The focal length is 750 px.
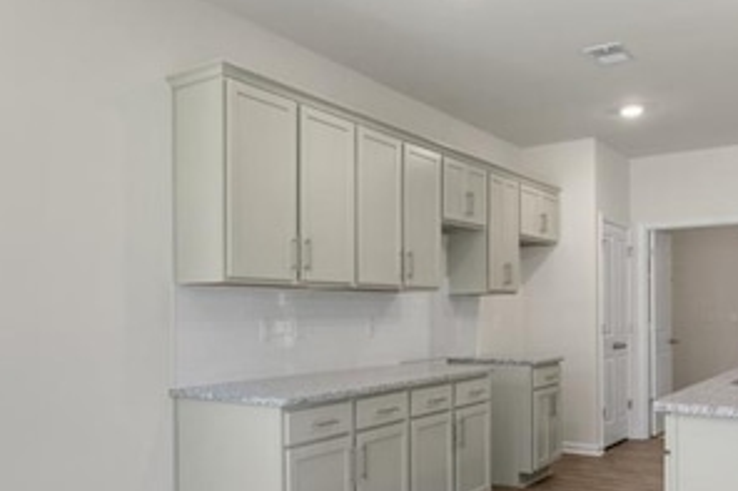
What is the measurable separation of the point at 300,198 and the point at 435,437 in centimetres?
154

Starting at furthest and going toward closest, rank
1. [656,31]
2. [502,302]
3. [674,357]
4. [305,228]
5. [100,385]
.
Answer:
[674,357] → [502,302] → [656,31] → [305,228] → [100,385]

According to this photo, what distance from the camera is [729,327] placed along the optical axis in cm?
959

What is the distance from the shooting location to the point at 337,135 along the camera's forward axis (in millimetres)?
4036

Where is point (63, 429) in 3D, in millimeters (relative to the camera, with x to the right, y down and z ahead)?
(-1211, 734, 2778)

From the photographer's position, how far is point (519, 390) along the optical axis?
5522 millimetres

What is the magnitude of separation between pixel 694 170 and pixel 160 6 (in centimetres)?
595

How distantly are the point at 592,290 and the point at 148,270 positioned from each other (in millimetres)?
4687

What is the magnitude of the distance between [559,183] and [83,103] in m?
5.12

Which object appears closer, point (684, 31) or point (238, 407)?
point (238, 407)

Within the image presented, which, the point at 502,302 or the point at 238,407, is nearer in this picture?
the point at 238,407

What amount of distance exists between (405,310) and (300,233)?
1.86 m

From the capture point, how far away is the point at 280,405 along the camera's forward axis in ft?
9.95

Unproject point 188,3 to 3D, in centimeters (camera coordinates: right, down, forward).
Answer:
(-88, -115, 360)

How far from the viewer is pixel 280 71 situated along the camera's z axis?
4211 mm

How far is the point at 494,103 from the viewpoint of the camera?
5.85 meters

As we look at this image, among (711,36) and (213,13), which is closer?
(213,13)

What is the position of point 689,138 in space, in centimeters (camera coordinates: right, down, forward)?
(267, -88, 735)

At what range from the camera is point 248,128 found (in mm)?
3415

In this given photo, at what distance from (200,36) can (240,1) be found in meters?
0.26

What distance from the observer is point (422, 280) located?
15.8ft

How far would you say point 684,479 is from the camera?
3.01 m

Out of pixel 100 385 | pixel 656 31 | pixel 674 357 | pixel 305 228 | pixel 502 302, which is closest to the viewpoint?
pixel 100 385
